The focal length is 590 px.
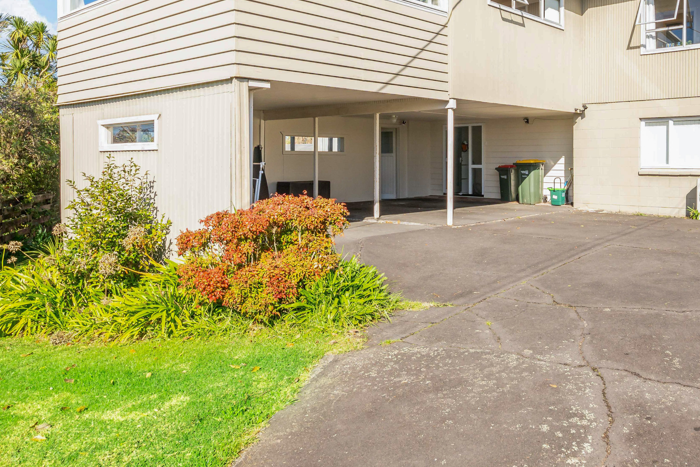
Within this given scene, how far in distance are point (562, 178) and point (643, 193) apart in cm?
290

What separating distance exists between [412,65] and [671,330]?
6.39 metres

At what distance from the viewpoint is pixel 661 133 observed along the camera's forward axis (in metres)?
12.2

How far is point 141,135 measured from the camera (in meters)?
9.63

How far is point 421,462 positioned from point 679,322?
317 centimetres

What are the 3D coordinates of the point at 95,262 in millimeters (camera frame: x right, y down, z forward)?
(-2718, 272, 7134)

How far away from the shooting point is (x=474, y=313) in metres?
5.95

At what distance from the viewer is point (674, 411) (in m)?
3.52

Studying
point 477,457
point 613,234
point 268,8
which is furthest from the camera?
point 613,234

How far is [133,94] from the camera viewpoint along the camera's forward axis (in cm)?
967

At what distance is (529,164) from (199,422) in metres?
12.9

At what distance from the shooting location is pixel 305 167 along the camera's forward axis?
1575cm

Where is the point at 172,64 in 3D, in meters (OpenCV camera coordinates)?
(-2.46, -2.41, 8.68)

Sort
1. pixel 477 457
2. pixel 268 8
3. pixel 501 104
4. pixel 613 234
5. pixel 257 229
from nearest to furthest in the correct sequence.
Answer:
pixel 477 457
pixel 257 229
pixel 268 8
pixel 613 234
pixel 501 104

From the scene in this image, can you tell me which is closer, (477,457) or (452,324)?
(477,457)

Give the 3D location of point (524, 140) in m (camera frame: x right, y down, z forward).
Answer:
(4.91, -2.61, 15.96)

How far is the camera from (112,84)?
10.1 metres

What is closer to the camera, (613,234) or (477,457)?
(477,457)

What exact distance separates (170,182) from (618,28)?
407 inches

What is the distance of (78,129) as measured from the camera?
11.3 metres

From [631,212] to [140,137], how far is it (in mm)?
10129

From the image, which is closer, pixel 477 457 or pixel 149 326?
pixel 477 457

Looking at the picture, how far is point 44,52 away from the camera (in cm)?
2630
